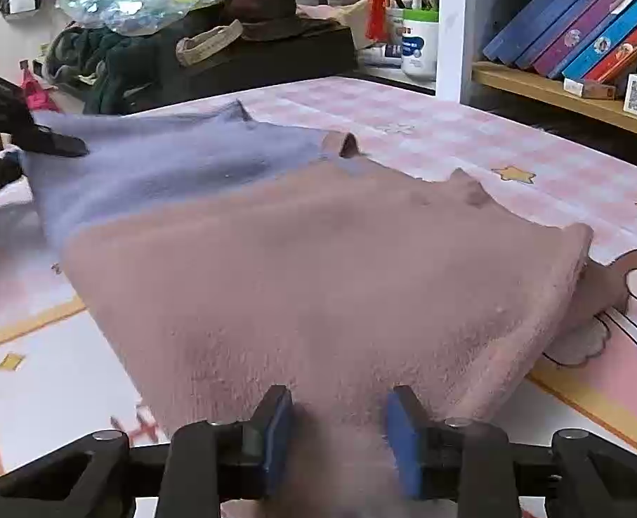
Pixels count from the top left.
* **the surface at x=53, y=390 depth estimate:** 8 in
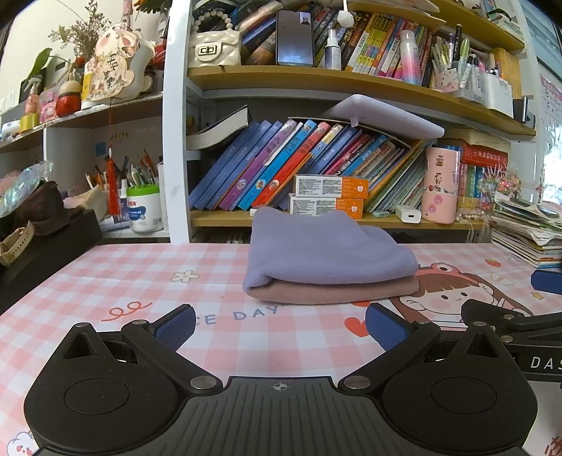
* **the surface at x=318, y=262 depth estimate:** 10 in
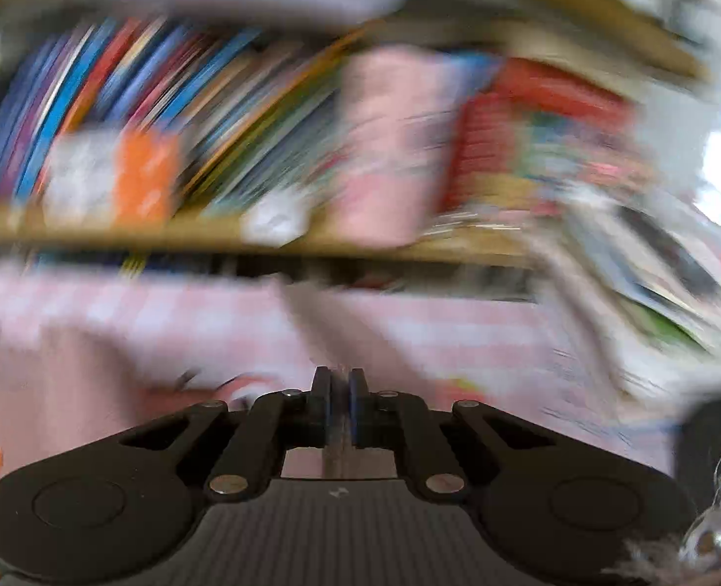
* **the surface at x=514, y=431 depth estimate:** 3 in
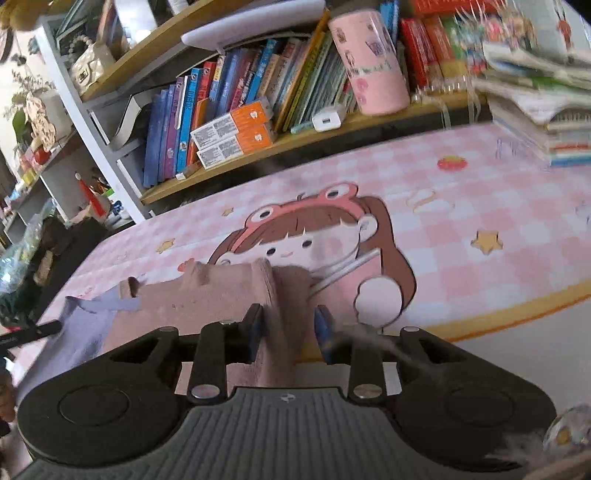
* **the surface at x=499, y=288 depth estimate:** 5 in
